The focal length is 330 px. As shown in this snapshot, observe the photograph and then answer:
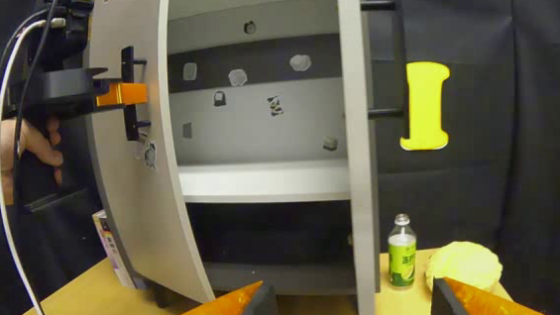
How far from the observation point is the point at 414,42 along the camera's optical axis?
76.5 cm

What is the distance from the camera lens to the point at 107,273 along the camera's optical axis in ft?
2.785

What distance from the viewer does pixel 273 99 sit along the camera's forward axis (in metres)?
0.787

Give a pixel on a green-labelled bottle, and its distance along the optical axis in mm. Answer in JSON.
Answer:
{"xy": [399, 252], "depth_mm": 627}

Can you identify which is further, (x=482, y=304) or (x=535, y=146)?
(x=535, y=146)

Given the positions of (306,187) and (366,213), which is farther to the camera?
(306,187)

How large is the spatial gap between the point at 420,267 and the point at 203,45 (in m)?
0.879

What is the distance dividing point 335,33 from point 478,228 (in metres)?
0.819

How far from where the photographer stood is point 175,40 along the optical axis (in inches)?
31.36

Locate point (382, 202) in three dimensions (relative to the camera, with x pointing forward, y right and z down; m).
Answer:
(0.890, 0.296, 0.154)

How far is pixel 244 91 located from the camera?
2.612 feet

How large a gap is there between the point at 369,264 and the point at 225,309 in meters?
0.147

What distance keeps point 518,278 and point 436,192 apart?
1.696ft

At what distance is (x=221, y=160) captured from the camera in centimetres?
84.5

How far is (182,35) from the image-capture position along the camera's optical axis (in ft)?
2.591

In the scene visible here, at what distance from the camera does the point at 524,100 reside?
726 mm

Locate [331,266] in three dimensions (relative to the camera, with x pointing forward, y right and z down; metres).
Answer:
(0.615, 0.097, 0.257)

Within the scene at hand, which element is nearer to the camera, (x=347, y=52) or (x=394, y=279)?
(x=347, y=52)
